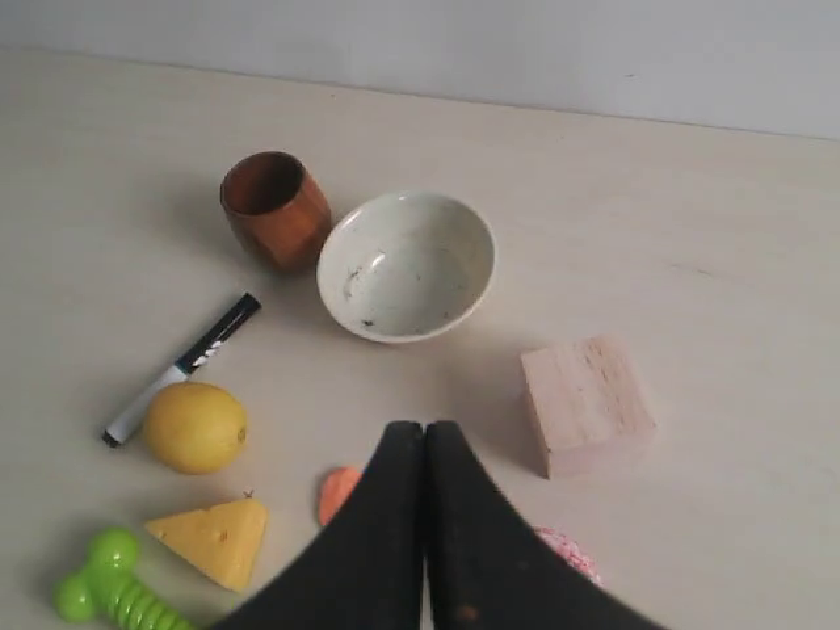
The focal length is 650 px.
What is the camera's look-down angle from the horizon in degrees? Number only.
59
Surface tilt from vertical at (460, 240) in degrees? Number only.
32
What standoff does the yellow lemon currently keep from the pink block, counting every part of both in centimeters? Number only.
18.5
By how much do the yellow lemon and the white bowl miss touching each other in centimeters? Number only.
8.4
